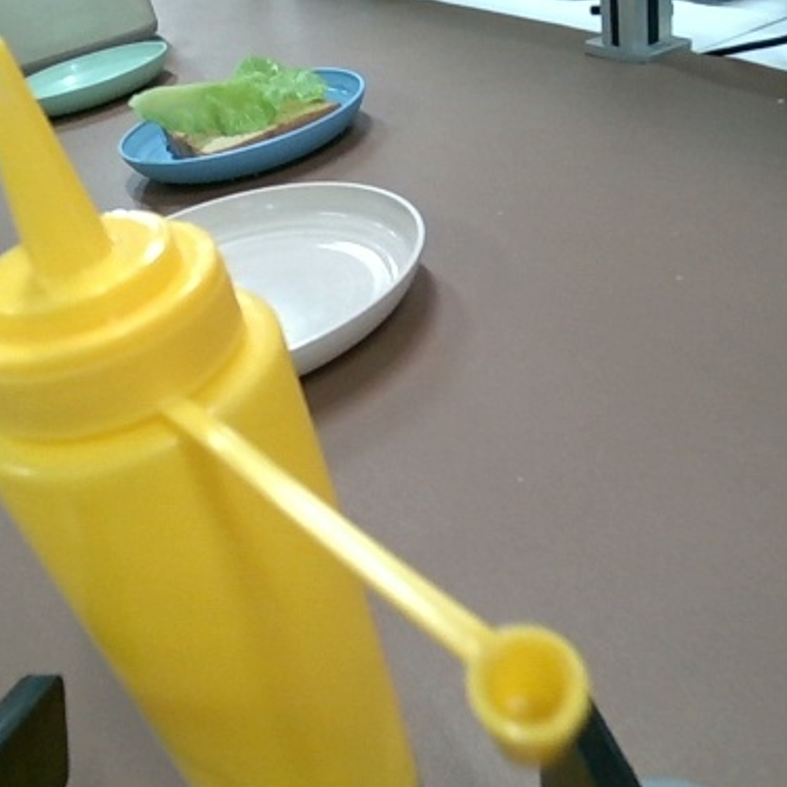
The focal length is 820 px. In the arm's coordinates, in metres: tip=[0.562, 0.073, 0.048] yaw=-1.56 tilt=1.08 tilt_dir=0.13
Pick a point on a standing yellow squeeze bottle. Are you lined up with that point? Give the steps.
Standing yellow squeeze bottle: at (194, 590)
Spot straight below the gripper: (311, 700)
Gap right in the picture ≈ -0.001 m
Gap up in the picture ≈ -0.019 m (measured in the arm's xy plane; from this camera angle, the point appears above the landing spot)
Picture right, in the arm's axes = (cos(yaw), sin(yaw)) = (cos(-1.56), sin(-1.56)) = (0.011, -1.000)
Picture up, in the arm's axes = (-sin(yaw), cos(yaw)) = (1.000, 0.011)
Move = gap right × picture right + gap up × picture up = -0.001 × (0.011, -1.000) + (-0.019) × (1.000, 0.011) = (-0.019, 0.001) m
Goal = tip + move = (0.562, 0.073) + (-0.019, 0.001) = (0.543, 0.074) m
Length of the move = √((-0.019)² + 0.001²) = 0.019 m
Lined up (within 0.02 m)? 0.019 < 0.02, so yes
